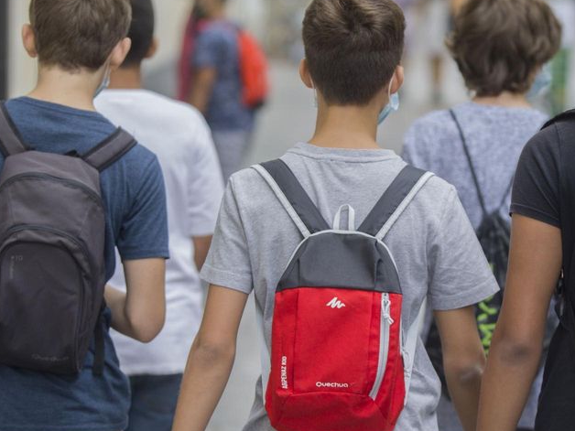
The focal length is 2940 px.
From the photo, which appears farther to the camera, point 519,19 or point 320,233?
point 519,19

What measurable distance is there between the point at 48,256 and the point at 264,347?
1.61 ft

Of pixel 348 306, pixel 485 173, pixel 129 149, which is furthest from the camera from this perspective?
pixel 485 173

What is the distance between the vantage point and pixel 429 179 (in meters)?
6.05

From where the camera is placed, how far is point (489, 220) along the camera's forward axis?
7.99m

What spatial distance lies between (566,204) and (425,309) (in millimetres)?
2928

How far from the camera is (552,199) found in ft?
19.0

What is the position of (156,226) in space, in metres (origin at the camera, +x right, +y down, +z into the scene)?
(-0.30, 0.03, 6.75)

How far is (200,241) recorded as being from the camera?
8640mm

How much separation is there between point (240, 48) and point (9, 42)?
287 centimetres

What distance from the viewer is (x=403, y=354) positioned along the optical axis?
5.92 metres

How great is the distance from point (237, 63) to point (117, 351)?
10.6 metres

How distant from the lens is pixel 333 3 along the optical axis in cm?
605

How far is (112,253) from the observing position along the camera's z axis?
264 inches

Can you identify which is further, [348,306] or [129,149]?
[129,149]

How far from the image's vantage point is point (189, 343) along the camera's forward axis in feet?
28.0

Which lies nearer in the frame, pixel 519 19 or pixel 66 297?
pixel 66 297

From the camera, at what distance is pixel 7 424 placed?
6443mm

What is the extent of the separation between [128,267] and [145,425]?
171cm

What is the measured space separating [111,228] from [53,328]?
0.46 metres

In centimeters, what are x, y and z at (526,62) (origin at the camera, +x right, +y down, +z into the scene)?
(69, -44, 842)

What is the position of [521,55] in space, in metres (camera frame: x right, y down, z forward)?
(0.67, -0.46, 8.38)

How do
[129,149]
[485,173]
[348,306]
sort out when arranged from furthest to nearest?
1. [485,173]
2. [129,149]
3. [348,306]
